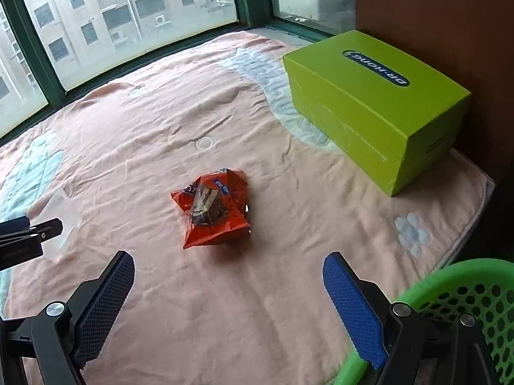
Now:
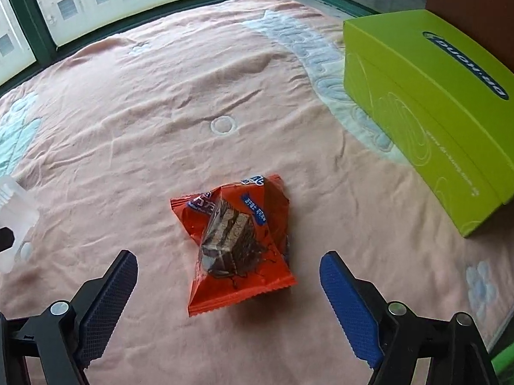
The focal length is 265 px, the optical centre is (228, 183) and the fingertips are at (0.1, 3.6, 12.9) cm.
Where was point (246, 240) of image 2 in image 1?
[217, 204]
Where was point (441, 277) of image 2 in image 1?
[367, 223]
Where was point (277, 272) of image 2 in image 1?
[237, 222]
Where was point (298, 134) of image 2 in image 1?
[257, 143]
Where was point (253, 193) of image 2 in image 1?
[220, 178]
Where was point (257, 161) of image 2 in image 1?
[228, 163]
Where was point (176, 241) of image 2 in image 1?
[175, 218]
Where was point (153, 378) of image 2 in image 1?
[162, 308]
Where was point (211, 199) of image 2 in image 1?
[195, 185]
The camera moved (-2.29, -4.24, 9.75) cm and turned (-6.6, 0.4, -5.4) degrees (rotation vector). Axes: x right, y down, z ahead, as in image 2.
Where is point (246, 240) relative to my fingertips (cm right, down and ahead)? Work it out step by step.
Same point in image 1: (217, 204)
Lens distortion: small
Corrected for the turn = (217, 204) rotated by (6.6, -0.4, 5.4) degrees = (215, 172)
Parallax in y = 172 - 240 = -68 px
Pixels from centre = 172 - 183 = -11 px
Depth = (focal length * move down - pixels from centre * move ahead) / parallax = (265 * (-4.24) - (-11) * 9.75) / (-68) = (-1123.6 - (-107.25)) / (-68) = -1016.35 / (-68) = 14.9 cm
Right of the camera = (x - centre x) * depth / focal length = (246 - 228) * 14.9 / 265 = 1.0 cm
Down from the camera = (y - centre y) * depth / focal length = (240 - 183) * 14.9 / 265 = 3.2 cm
Offset = (right, down, depth) - fingertips = (1.0, 3.2, 14.9) - (0.1, 3.6, 12.9) = (0.9, -0.4, 2.0) cm
Between the fingers? no
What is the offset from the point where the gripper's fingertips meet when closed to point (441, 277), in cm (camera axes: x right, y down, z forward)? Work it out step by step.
Same point in image 1: (367, 223)
Lens distortion: too large to triangulate
Depth ~ 13.5 cm
Right of the camera ~ 15.4 cm
Down from the camera ~ 6.8 cm
Offset = (right, down, depth) - fingertips = (15.4, 6.8, 13.5) - (0.1, 3.6, 12.9) = (15.3, 3.2, 0.6) cm
Between the fingers? no
